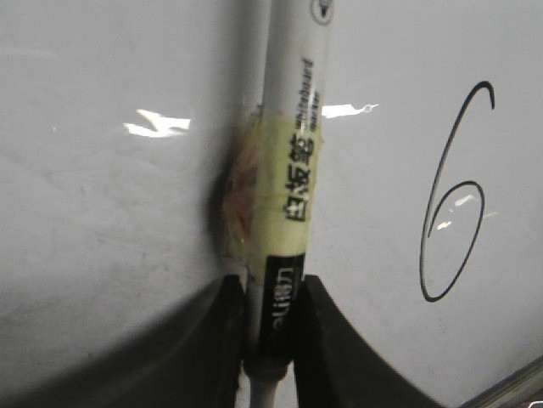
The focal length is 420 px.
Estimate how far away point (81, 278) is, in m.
0.105
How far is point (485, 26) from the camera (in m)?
0.151
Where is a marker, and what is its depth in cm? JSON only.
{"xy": [289, 144], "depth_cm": 9.4}
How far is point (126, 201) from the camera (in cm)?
10.6
